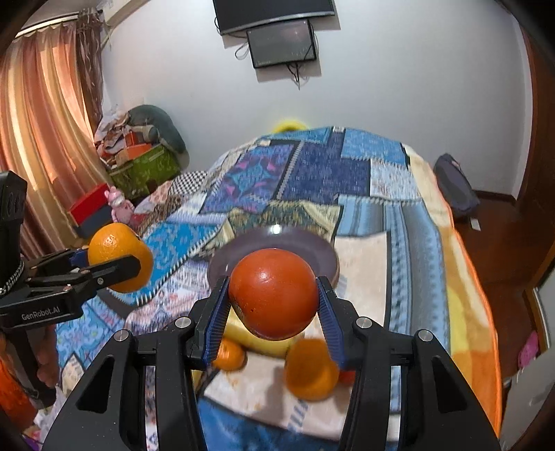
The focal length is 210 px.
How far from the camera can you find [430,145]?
111.1 cm

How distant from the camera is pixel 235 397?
6.71 inches

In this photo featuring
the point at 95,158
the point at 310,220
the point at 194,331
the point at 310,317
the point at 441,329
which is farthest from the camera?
the point at 95,158

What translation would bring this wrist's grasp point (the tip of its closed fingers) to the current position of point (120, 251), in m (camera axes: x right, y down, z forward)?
(-0.121, -0.019, 0.011)

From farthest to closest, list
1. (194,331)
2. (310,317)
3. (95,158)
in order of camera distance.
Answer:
1. (95,158)
2. (310,317)
3. (194,331)

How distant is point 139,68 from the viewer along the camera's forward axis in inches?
45.68

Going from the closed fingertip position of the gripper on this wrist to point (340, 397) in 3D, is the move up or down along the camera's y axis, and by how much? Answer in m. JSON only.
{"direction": "down", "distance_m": 0.124}

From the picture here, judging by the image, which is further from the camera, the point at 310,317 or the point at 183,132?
the point at 183,132

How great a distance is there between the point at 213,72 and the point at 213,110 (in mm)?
295

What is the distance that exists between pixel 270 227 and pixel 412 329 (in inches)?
11.25

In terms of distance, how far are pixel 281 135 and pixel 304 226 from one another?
399 mm

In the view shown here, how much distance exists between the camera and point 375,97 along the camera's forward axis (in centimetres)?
104.2

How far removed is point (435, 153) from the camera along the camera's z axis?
3.702 feet

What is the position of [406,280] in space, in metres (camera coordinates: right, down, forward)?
(0.171, 0.064, 0.226)

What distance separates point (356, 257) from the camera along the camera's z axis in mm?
296

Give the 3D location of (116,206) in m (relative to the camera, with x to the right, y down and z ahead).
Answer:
(-0.759, -0.113, 0.847)

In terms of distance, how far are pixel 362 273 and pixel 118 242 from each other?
28.5cm

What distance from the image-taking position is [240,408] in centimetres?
15.8

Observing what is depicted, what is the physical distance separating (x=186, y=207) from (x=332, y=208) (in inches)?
15.03

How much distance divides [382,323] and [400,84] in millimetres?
1424

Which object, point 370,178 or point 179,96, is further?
point 179,96

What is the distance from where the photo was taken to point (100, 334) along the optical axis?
23.1cm

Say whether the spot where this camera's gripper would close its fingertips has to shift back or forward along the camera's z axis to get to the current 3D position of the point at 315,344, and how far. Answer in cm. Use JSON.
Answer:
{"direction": "forward", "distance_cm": 3.6}

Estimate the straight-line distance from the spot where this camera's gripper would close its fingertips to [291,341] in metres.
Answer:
0.104

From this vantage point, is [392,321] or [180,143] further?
[180,143]

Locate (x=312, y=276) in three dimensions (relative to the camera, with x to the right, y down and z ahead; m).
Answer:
(0.020, 0.022, 0.101)

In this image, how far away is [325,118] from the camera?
1.236m
